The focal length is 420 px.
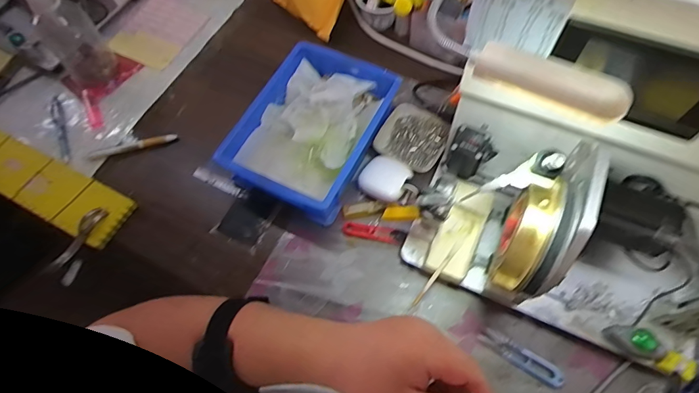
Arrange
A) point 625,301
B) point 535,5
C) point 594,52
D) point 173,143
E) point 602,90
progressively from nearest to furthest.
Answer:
point 602,90
point 535,5
point 594,52
point 625,301
point 173,143

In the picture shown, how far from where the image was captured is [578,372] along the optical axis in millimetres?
490

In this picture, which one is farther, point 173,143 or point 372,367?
point 173,143

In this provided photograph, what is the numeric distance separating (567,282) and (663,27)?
0.32 m

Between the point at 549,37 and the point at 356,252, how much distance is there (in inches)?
13.67

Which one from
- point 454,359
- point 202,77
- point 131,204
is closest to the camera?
point 454,359

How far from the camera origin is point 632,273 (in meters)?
0.52

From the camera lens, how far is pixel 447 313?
53.0 centimetres

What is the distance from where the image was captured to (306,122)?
24.79 inches

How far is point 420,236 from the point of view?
54.7 cm

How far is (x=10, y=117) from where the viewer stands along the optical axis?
0.69 m

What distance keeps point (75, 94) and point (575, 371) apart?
867 mm

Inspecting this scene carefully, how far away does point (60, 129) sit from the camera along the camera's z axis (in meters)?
0.70

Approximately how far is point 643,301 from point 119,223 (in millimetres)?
701

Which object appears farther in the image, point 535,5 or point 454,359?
point 535,5

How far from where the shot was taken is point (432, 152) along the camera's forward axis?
62.0 centimetres

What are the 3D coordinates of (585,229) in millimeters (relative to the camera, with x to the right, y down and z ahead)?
(201, 28, 355)

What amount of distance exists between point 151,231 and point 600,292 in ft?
2.02

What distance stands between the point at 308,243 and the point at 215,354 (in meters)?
0.25

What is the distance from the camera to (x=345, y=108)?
615 millimetres

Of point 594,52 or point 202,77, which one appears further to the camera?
point 202,77

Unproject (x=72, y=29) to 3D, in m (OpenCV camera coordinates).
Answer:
(-0.472, -0.284, 0.709)

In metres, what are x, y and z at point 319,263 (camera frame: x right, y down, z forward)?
(-0.041, 0.092, 0.567)
